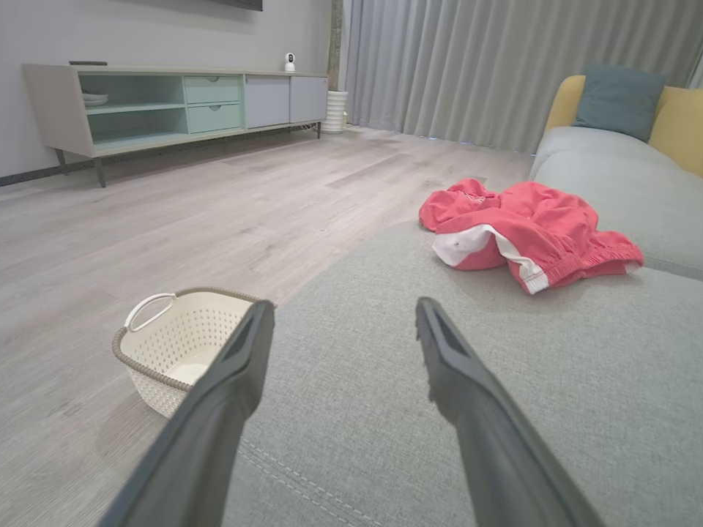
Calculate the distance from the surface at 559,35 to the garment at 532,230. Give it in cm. 372.7
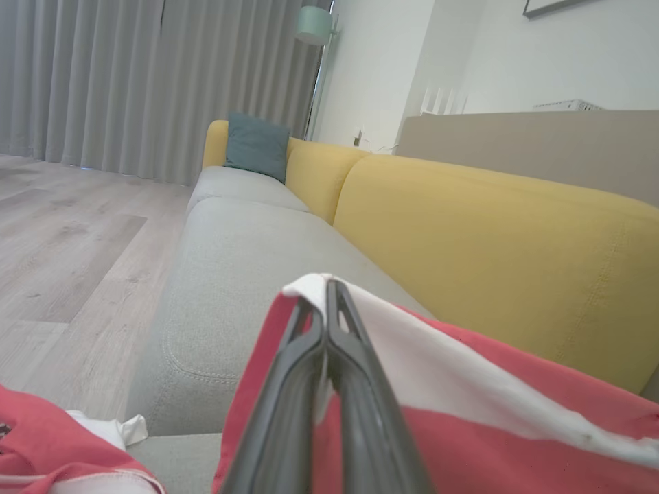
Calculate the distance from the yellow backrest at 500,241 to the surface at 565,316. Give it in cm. 18.9
